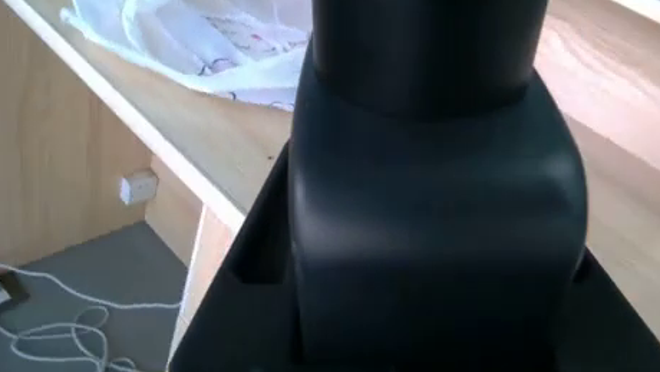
Question: What is the distance between the camera and the white plastic shopping bag located at (214,9)?
Answer: 0.534 m.

Question: What is the distance between the camera and point (632,163)?
Answer: 0.553 m.

Question: What is the distance between the camera and point (104,49)?
Answer: 0.385 m.

Question: What is the distance between the camera and point (3,165)?
Answer: 1.046 m.

Question: What is the distance between the camera and point (637,108)?
Answer: 0.548 m.

Question: What is the distance between the camera and point (418,150)?
Answer: 0.061 m.

Question: Depth of point (419,12) from the viewer?
Answer: 0.055 m.

